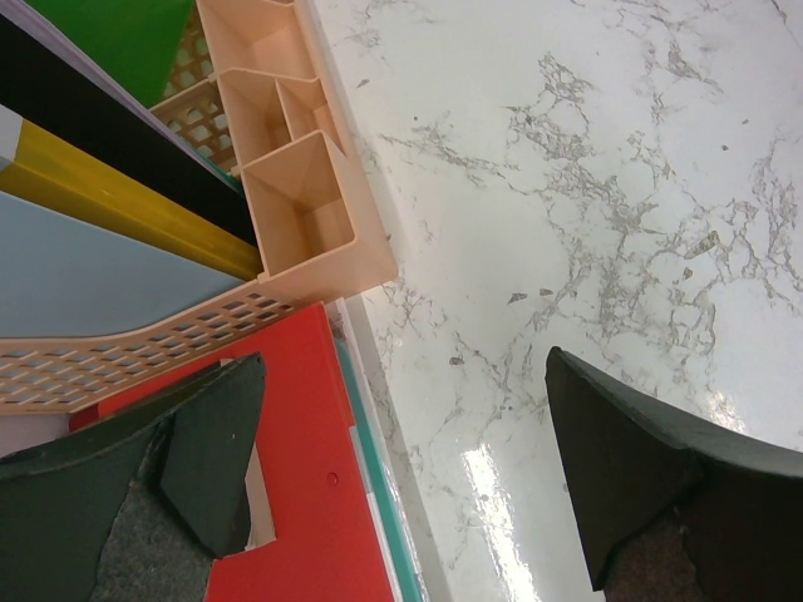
- the red plastic folder horizontal side vs hand: left
- remaining stroke from the gripper tips to the bare marble: 0.224 metres
- fingers to the peach desk organiser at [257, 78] forward along the tool axis: 0.276 metres
- lateral correction for the peach desk organiser: left
